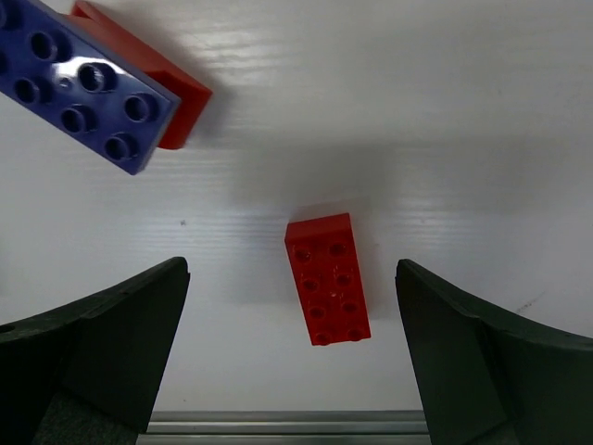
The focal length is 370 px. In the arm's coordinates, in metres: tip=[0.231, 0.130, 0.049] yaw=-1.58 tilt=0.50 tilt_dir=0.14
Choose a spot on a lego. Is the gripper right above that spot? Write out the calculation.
Lego: at (320, 245)
Where the gripper would land: (295, 245)
Gap right in the image ≈ 0.011 m
Gap up in the image ≈ 0.000 m
Image right, in the arm's axes = (cos(yaw), sin(yaw)) = (cos(-1.58), sin(-1.58)) = (-0.009, -1.000)
Image up, in the arm's axes = (-sin(yaw), cos(yaw)) = (1.000, -0.009)
Move = gap right × image right + gap up × image up = 0.011 × (-0.009, -1.000) + 0.000 × (1.000, -0.009) = (0.000, -0.011) m
Target = tip + move = (0.231, 0.130) + (0.000, -0.011) = (0.231, 0.119) m
Distance to move = √(0.000² + (-0.011)²) = 0.011 m
Lined up (within 0.02 m)? 0.011 < 0.02, so yes
